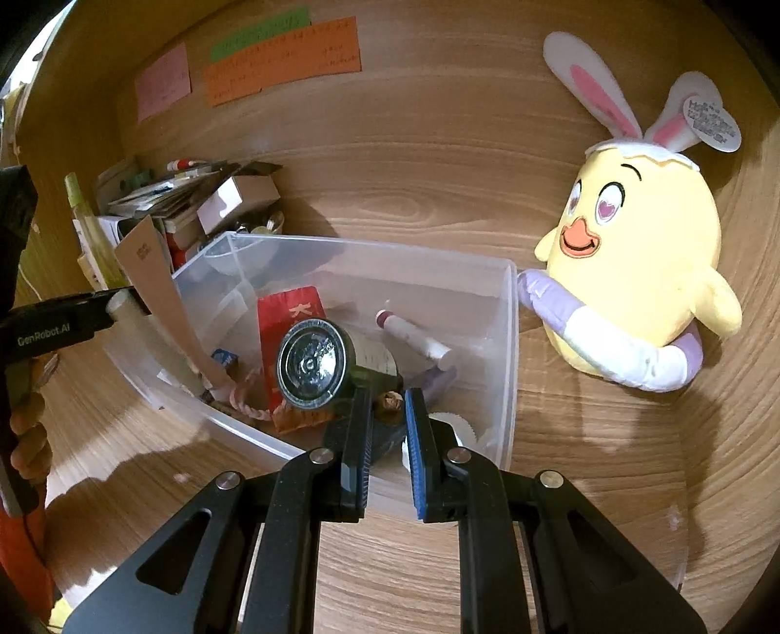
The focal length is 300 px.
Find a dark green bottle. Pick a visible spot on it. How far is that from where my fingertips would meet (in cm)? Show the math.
Where the fingertips would meet: pixel (386, 407), depth: about 12.9 cm
Dark green bottle: pixel (321, 364), depth: about 12.5 cm
Ahead = object depth - fingertip depth = 12.5 - 12.9 = -0.4 cm
Right of the fingertips: about -2.8 cm
Down from the fingertips: about -2.0 cm
Total distance = sqrt(ahead^2 + right^2 + down^2) = sqrt((-0.4)^2 + (-2.8)^2 + (-2.0)^2) = 3.5 cm
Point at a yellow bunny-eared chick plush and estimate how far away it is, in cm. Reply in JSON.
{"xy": [633, 263], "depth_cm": 12.4}
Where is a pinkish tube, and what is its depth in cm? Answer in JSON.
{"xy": [161, 288], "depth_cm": 12.8}
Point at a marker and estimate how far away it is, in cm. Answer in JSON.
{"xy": [415, 336], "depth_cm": 20.7}
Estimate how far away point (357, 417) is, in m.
0.094
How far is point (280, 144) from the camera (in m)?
0.286
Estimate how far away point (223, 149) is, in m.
0.302
